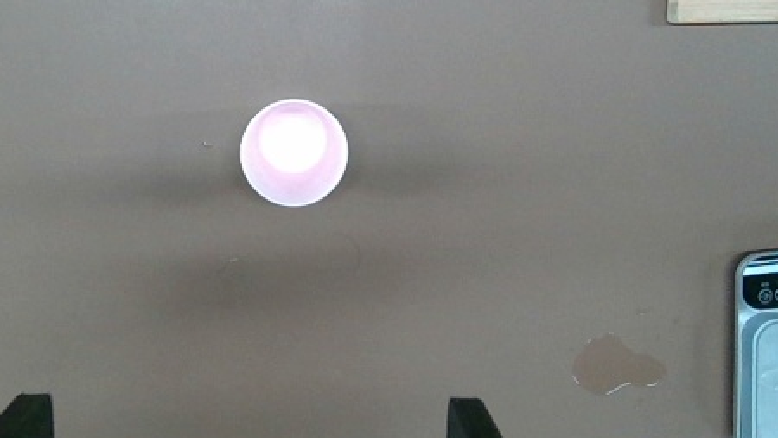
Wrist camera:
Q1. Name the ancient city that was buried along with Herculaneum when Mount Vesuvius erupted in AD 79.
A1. Pompeii

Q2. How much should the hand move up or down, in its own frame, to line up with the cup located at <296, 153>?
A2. Roughly 0.034 m up.

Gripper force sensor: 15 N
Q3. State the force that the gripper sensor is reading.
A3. 15 N

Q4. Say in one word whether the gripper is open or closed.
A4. Open

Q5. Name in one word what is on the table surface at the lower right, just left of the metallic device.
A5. Spill

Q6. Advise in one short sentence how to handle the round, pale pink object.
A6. Grip it gently by its sides so it doesn't get crushed or tip over.

